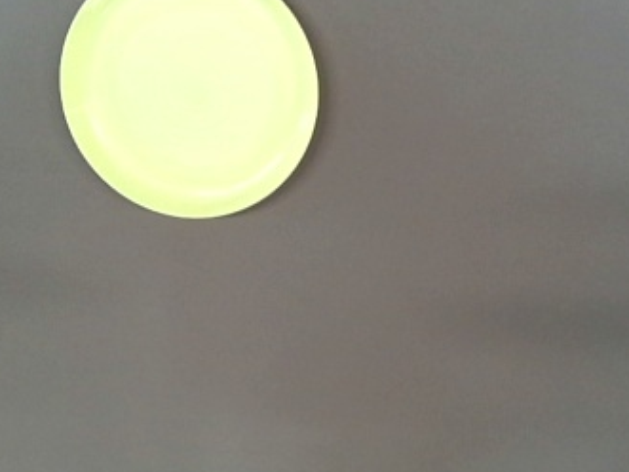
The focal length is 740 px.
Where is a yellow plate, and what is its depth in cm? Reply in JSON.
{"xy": [189, 71], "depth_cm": 53.6}
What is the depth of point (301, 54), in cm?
52.5
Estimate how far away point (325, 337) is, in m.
0.609
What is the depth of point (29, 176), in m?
0.570
